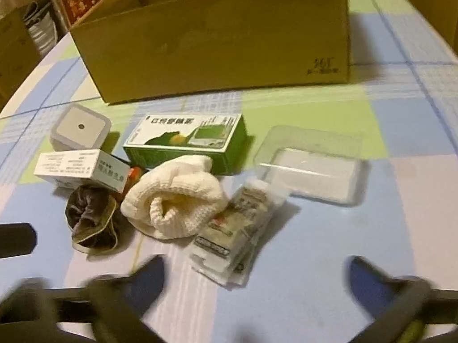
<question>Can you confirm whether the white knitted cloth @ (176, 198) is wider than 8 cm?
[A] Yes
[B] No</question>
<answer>[B] No</answer>
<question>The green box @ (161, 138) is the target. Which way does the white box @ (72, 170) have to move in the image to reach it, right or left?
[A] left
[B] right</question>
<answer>[B] right</answer>
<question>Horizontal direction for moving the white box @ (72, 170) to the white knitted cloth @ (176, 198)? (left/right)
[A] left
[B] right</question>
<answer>[B] right</answer>
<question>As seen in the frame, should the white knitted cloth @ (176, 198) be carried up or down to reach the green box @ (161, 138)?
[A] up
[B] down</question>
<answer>[A] up</answer>
